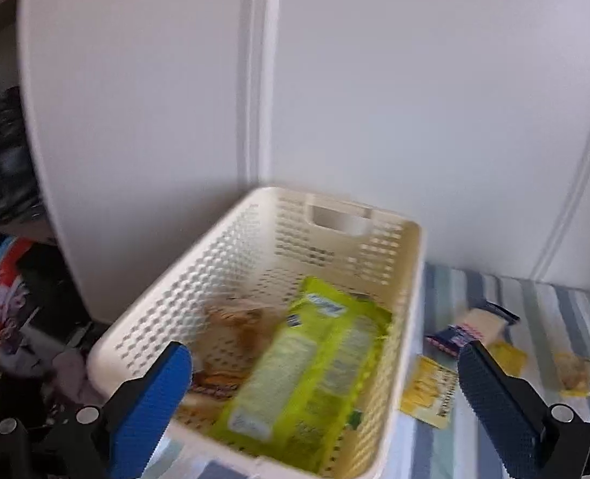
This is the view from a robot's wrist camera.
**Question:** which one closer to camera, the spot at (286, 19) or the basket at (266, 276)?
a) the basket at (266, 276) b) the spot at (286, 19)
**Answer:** b)

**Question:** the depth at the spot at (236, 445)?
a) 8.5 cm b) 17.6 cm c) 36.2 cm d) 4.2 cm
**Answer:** b)

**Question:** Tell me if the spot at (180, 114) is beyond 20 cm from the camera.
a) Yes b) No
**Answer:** a)

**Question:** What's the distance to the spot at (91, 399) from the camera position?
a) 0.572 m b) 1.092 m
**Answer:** a)

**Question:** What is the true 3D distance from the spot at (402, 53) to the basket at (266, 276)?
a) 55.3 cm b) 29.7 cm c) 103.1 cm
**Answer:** b)

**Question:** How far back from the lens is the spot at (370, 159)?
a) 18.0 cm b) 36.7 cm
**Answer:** b)

